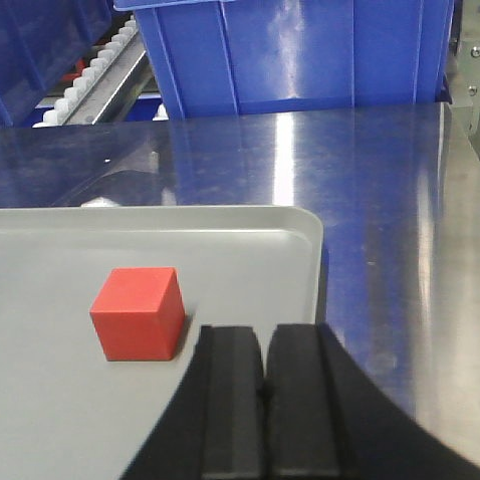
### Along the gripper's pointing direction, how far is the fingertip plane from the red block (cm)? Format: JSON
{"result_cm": 11.2}

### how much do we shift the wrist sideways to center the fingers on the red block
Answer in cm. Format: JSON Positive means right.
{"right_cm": -6.1}

